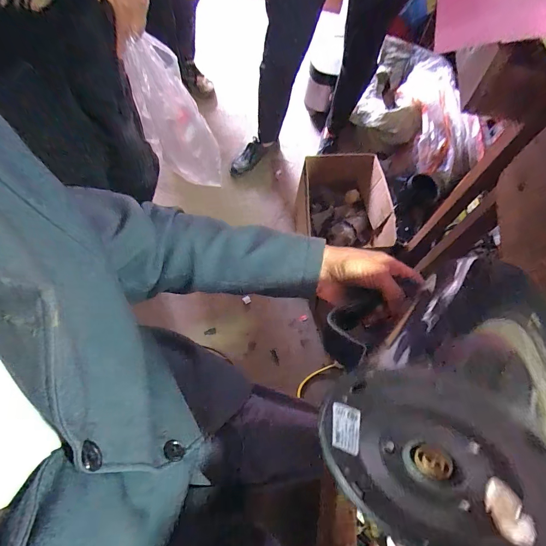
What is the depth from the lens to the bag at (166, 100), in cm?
73.7
